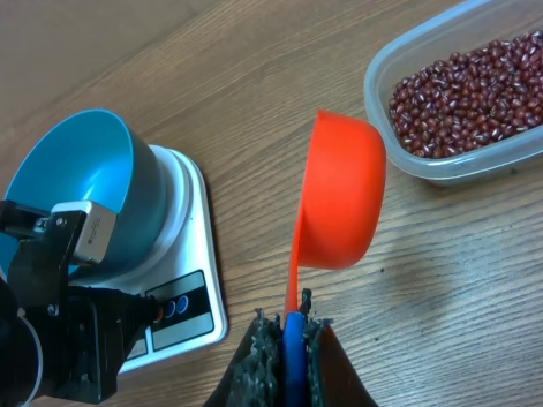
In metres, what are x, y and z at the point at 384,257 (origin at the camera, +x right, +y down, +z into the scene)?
(0.090, 0.043, 0.290)

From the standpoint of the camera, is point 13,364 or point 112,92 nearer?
point 13,364

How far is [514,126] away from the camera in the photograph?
229 millimetres

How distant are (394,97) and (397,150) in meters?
0.068

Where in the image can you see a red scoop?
[339, 193]

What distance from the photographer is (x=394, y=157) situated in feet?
0.779

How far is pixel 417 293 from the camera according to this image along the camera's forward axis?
0.882 feet

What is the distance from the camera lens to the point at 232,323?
0.333 metres

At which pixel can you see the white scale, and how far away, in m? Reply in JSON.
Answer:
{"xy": [196, 245], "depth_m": 0.353}

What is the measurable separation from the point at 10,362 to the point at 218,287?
15.5 centimetres

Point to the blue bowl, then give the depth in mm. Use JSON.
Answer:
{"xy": [74, 185], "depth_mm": 415}

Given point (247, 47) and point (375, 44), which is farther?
point (247, 47)

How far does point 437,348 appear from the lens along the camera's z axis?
25.1 centimetres

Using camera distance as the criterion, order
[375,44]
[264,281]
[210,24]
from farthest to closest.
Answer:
[210,24]
[375,44]
[264,281]

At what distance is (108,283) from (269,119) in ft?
0.743

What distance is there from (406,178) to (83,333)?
26.0 cm

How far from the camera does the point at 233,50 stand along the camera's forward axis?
463 millimetres

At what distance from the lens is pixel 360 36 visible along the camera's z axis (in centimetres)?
37.8

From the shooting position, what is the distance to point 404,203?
0.297 metres

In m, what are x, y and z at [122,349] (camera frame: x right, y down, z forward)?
(-0.102, 0.101, 0.267)
